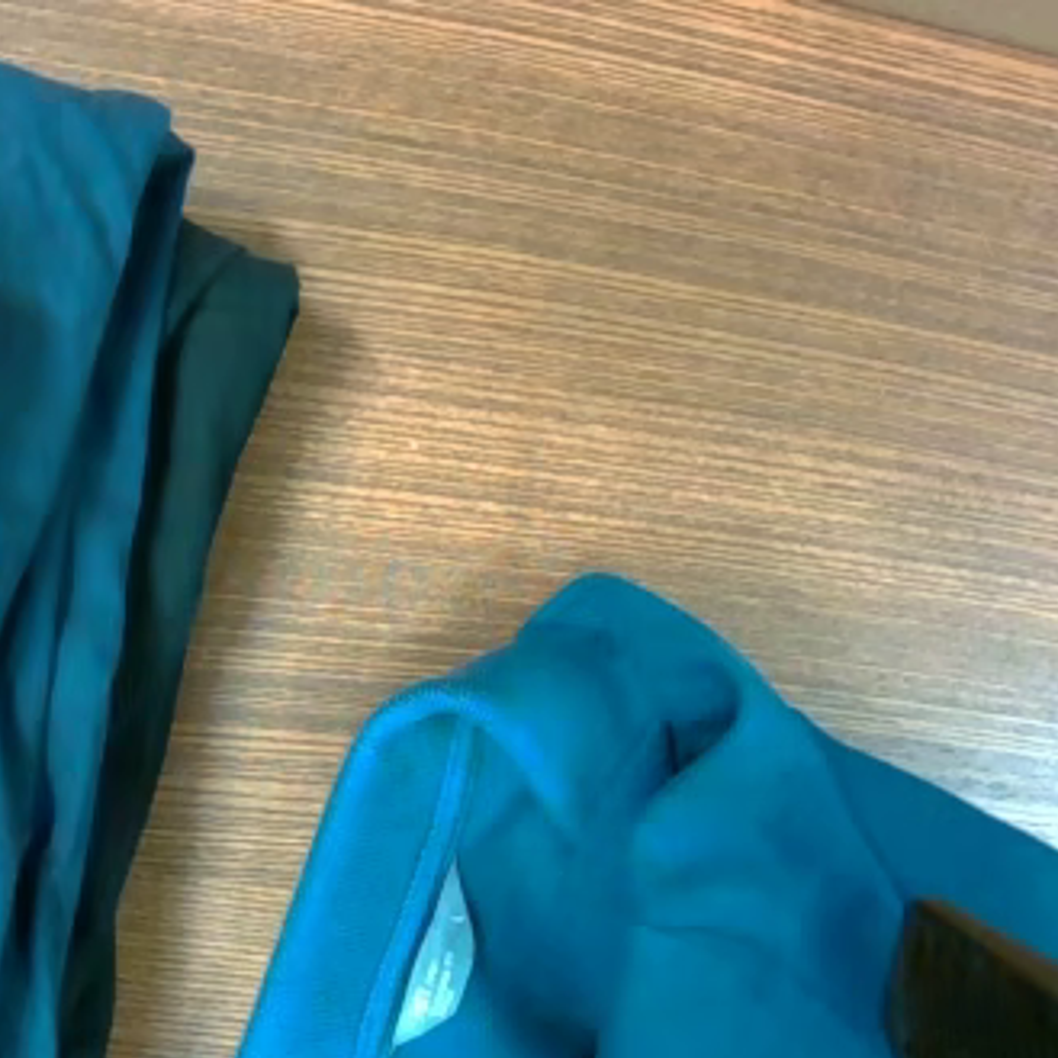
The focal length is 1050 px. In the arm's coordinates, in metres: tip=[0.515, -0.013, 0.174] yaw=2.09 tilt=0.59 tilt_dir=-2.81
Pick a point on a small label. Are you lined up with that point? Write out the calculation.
Small label: at (442, 966)
Where the gripper would land: (301, 791)
Gap right in the picture ≈ 0.034 m
Gap up in the picture ≈ -0.041 m
Picture right, in the arm's axes = (cos(yaw), sin(yaw)) = (cos(2.09), sin(2.09)) = (-0.496, 0.868)
Picture up, in the arm's axes = (-sin(yaw), cos(yaw)) = (-0.868, -0.496)
Move = gap right × picture right + gap up × picture up = 0.034 × (-0.496, 0.868) + (-0.041) × (-0.868, -0.496) = (0.019, 0.050) m
Target = tip + move = (0.515, -0.013) + (0.019, 0.050) = (0.534, 0.037) m
Distance to move = √(0.019² + 0.050²) = 0.053 m
Lined up (within 0.02 m)? 0.053 ≥ 0.02, so no
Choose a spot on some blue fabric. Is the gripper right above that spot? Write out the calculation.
Blue fabric: at (693, 850)
Where the gripper would land: (301, 791)
Gap right in the picture ≈ 0.093 m
Gap up in the picture ≈ -0.012 m
Picture right, in the arm's axes = (cos(yaw), sin(yaw)) = (cos(2.09), sin(2.09)) = (-0.496, 0.868)
Picture up, in the arm's axes = (-sin(yaw), cos(yaw)) = (-0.868, -0.496)
Move = gap right × picture right + gap up × picture up = 0.093 × (-0.496, 0.868) + (-0.012) × (-0.868, -0.496) = (-0.036, 0.087) m
Target = tip + move = (0.515, -0.013) + (-0.036, 0.087) = (0.479, 0.074) m
Distance to move = √((-0.036)² + 0.087²) = 0.094 m
Lined up (within 0.02 m)? 0.094 ≥ 0.02, so no
